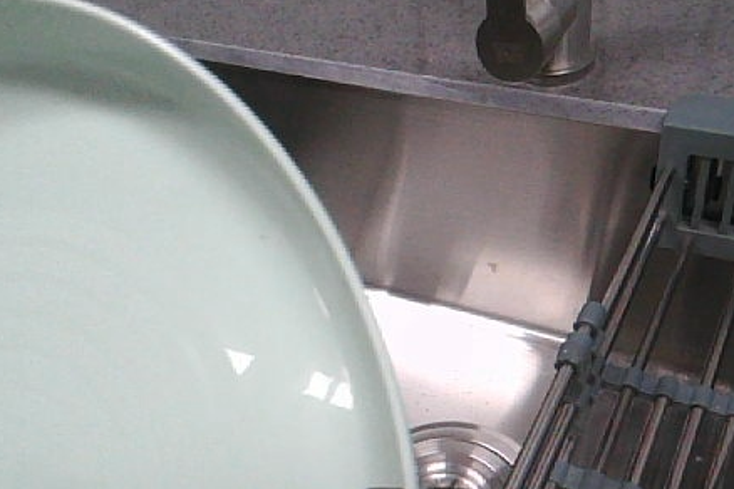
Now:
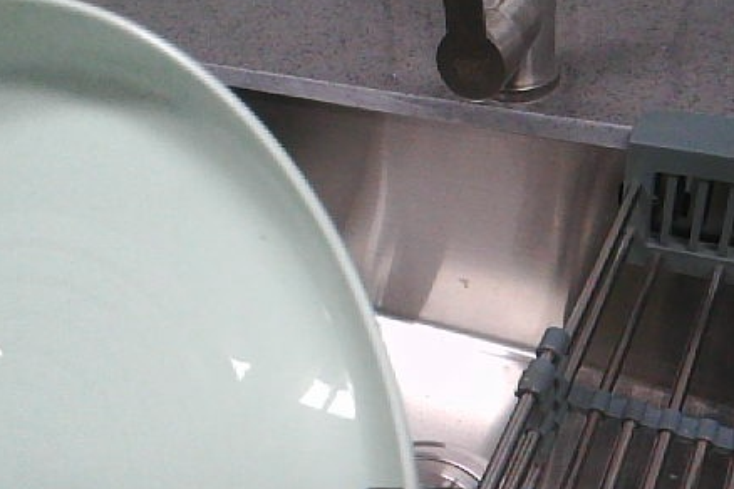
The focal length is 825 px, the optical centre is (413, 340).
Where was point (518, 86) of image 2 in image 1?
[554, 70]
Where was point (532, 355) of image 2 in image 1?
[560, 337]
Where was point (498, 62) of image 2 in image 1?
[537, 45]
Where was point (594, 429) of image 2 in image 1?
[626, 405]
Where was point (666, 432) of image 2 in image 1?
[698, 408]
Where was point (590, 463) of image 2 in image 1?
[623, 438]
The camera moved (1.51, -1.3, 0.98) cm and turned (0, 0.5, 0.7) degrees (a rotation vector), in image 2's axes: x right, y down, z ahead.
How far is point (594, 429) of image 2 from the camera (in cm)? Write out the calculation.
Match in image 1: (626, 405)
Lens distortion: small
With the camera's turn undone = (626, 405) rotated by (0, -0.5, -0.7) degrees = (619, 402)
Shift in y = 402 − 429 = -27 px
Pixels from centre = 402 − 340 = 62 px
Depth = (focal length × move down − pixels from centre × move ahead) / shift = (825 × (-1.3) − 62 × 0.98) / (-27) = (-1072.5 − 60.76) / (-27) = -1133.26 / (-27) = 42.0 cm
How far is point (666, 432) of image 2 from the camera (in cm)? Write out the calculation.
Match in image 1: (698, 408)
Lens distortion: small
With the camera's turn undone = (698, 408) rotated by (0, -0.5, -0.7) degrees = (691, 404)
Shift in y = 404 − 432 = -28 px
Pixels from centre = 404 − 340 = 64 px
Depth = (focal length × move down − pixels from centre × move ahead) / shift = (825 × (-1.3) − 64 × 0.98) / (-28) = (-1072.5 − 62.72) / (-28) = -1135.22 / (-28) = 40.5 cm
